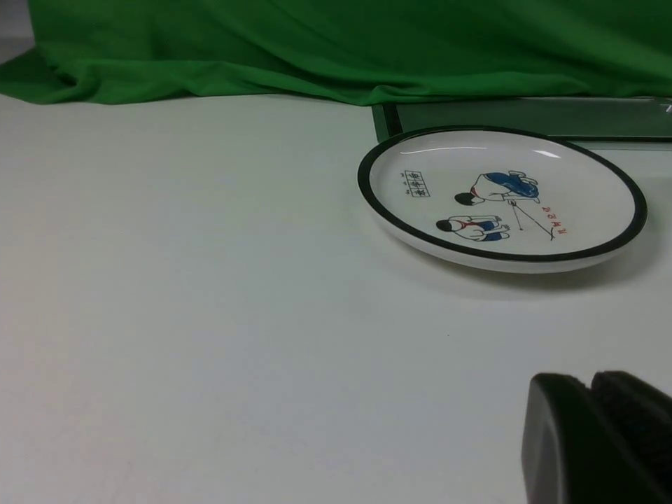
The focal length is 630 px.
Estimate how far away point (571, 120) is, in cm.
57.7
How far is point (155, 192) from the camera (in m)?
0.457
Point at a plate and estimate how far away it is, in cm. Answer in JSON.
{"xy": [500, 198], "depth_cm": 45.0}
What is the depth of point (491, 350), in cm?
33.1
